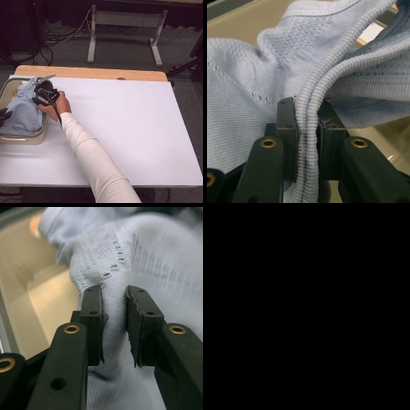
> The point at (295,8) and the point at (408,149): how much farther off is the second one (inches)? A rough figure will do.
about 2 inches
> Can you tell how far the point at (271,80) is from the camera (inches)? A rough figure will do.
about 4 inches
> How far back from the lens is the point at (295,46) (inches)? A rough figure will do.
about 4 inches
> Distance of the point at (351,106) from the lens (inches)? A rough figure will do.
about 5 inches
